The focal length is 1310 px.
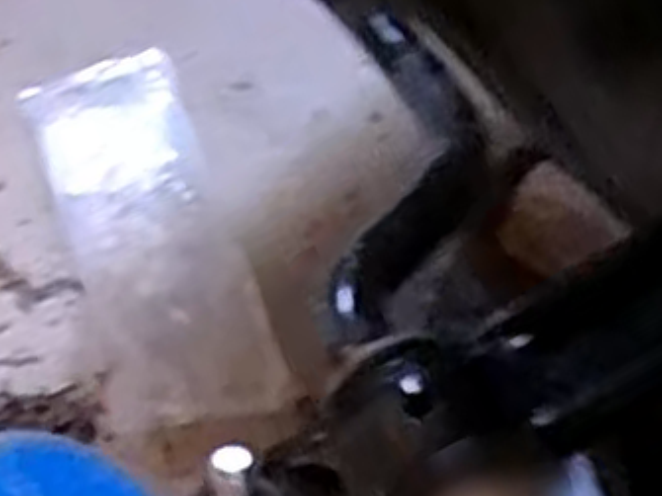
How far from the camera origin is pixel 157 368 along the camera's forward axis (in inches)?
32.97

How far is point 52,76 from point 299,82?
21.0cm

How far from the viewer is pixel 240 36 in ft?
3.628

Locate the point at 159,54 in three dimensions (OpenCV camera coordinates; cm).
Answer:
(-14.7, -16.5, 112.0)

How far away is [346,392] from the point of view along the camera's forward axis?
18.90 inches

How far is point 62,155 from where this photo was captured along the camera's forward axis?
1003 mm

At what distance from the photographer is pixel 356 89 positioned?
1092mm

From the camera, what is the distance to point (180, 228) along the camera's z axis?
36.81 inches

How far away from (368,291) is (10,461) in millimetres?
200

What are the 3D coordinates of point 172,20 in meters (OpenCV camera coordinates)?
(-0.133, -0.190, 1.104)

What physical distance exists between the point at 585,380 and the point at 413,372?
0.059 meters

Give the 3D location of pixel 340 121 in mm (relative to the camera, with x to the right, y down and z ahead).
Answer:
(6, -103, 1094)

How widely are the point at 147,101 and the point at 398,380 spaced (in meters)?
0.589

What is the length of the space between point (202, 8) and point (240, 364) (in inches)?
14.82

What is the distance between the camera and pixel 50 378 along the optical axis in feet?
2.802

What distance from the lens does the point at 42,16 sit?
43.63 inches

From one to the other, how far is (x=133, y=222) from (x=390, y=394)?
0.490 metres

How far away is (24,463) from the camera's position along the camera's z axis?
618mm
